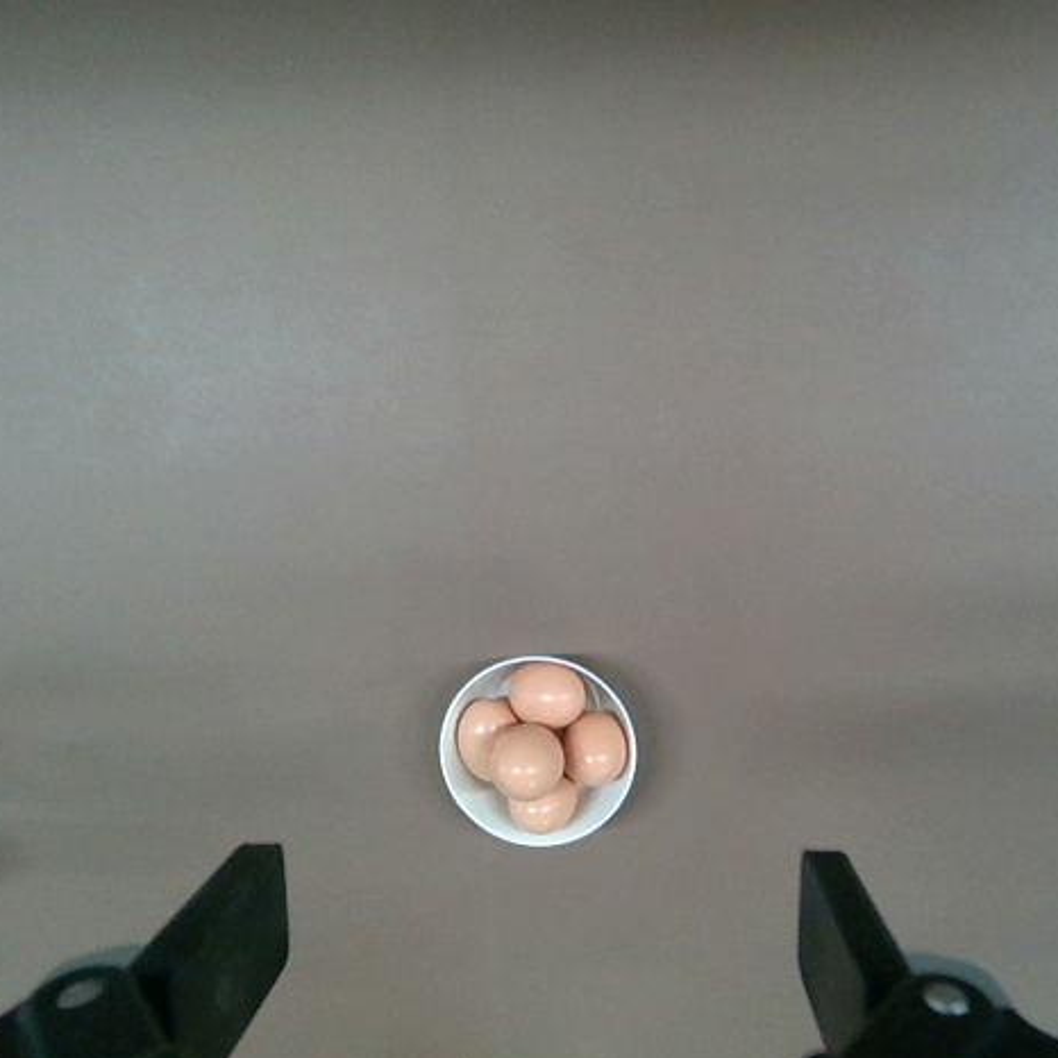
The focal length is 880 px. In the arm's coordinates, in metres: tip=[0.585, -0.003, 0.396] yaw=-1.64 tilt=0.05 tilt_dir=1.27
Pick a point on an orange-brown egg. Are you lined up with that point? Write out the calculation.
Orange-brown egg: at (593, 739)
Going straight down, the gripper lands at: (616, 577)
Offset right in the picture: about -0.013 m
Offset up in the picture: about -0.089 m
Picture right, in the arm's axes = (cos(yaw), sin(yaw)) = (cos(-1.64), sin(-1.64)) = (-0.069, -0.998)
Picture up, in the arm's axes = (-sin(yaw), cos(yaw)) = (0.998, -0.069)
Move = offset right * picture right + offset up * picture up = -0.013 * (-0.069, -0.998) + (-0.089) * (0.998, -0.069) = (-0.088, 0.019) m
New position = tip + move = (0.585, -0.003) + (-0.088, 0.019) = (0.497, 0.016) m
Length of the move = sqrt((-0.088)^2 + 0.019^2) = 0.090 m
Lined up (within 0.02 m)? 0.090 >= 0.02, so no
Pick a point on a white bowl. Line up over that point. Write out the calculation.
White bowl: at (482, 804)
Going straight down, the gripper lands at: (616, 577)
Offset right in the picture: about -0.083 m
Offset up in the picture: about -0.136 m
Picture right, in the arm's axes = (cos(yaw), sin(yaw)) = (cos(-1.64), sin(-1.64)) = (-0.069, -0.998)
Picture up, in the arm's axes = (-sin(yaw), cos(yaw)) = (0.998, -0.069)
Move = offset right * picture right + offset up * picture up = -0.083 * (-0.069, -0.998) + (-0.136) * (0.998, -0.069) = (-0.130, 0.092) m
New position = tip + move = (0.585, -0.003) + (-0.130, 0.092) = (0.455, 0.089) m
Length of the move = sqrt((-0.130)^2 + 0.092^2) = 0.159 m
Already lined up (within 0.02 m)? 0.159 >= 0.02, so no
